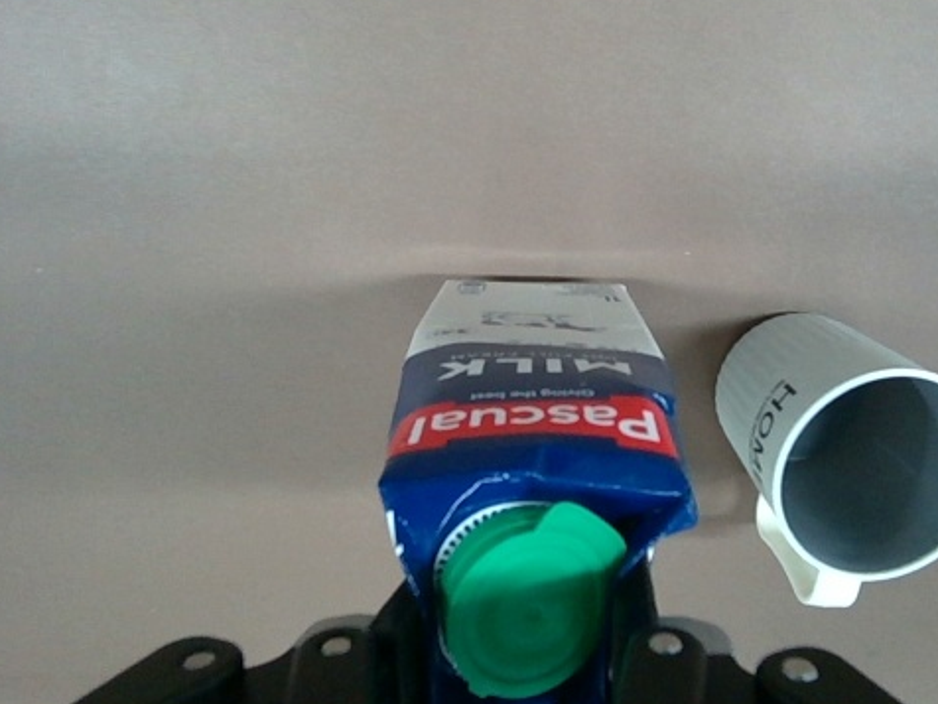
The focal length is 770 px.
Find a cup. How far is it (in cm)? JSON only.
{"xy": [903, 470], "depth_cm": 32.0}
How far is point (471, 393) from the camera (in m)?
0.173
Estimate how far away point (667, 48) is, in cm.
32.0
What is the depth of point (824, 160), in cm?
33.6
